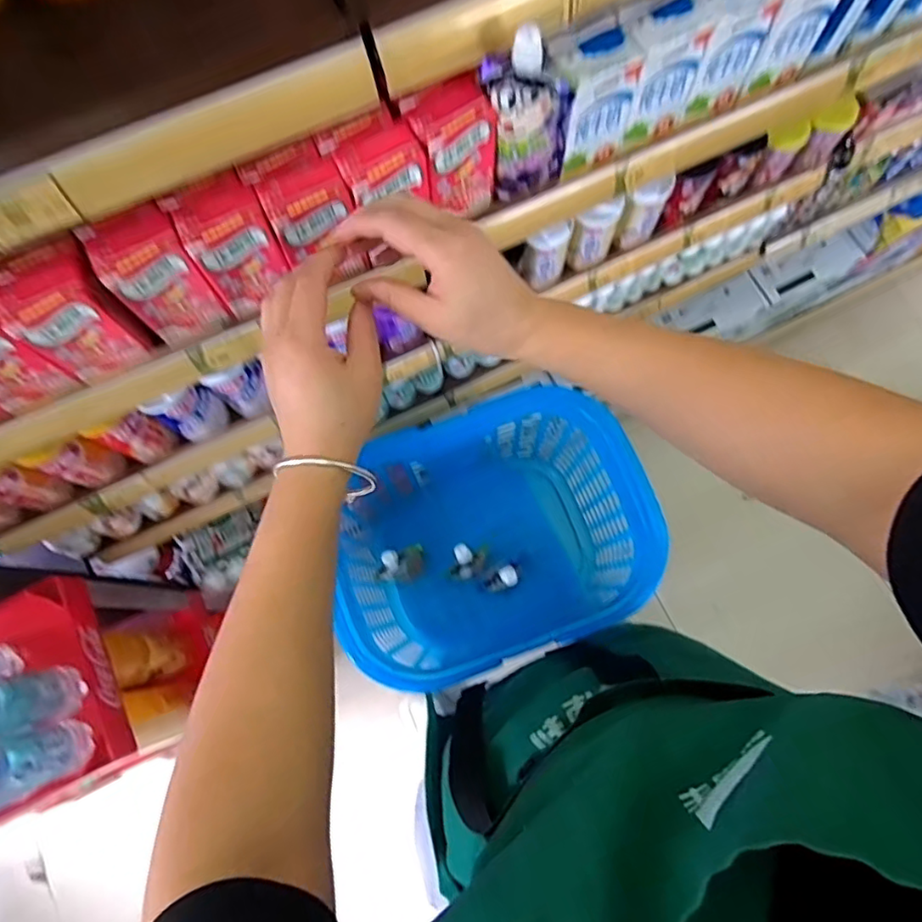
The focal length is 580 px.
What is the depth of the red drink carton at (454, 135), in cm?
50.5
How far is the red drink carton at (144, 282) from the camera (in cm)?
49.0
